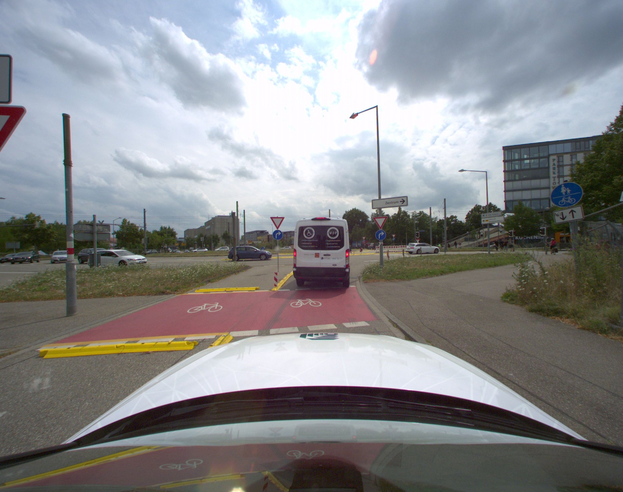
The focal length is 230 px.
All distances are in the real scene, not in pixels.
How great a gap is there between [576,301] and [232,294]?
8060 mm

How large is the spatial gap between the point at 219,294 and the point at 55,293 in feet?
19.3

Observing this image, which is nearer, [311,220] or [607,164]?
[311,220]

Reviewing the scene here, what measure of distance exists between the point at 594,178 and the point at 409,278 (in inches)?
1069

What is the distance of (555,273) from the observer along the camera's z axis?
5133mm

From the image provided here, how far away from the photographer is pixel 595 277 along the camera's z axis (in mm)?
4375

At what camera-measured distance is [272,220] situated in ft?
44.9

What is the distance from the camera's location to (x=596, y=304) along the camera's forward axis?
398cm

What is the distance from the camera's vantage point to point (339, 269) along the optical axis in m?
7.75

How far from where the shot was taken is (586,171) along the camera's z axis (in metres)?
23.7

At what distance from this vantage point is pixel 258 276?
37.9ft

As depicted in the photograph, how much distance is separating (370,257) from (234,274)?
1701 centimetres

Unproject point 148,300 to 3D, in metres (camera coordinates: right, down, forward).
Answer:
(-4.81, 1.60, 6.72)

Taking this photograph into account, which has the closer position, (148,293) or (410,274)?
(148,293)

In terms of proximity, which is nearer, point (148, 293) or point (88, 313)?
point (88, 313)

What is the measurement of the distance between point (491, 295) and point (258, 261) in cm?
1889

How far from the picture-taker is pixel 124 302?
21.2 feet

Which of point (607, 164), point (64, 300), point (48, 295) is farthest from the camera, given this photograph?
point (607, 164)

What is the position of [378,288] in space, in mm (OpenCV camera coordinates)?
(2212, 1533, 8175)

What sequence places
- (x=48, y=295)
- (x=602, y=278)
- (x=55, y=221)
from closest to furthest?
(x=602, y=278)
(x=48, y=295)
(x=55, y=221)

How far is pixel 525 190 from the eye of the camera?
218 feet

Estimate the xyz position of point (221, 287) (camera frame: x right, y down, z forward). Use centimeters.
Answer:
(-351, 158, 871)

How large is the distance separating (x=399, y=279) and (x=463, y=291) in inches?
123
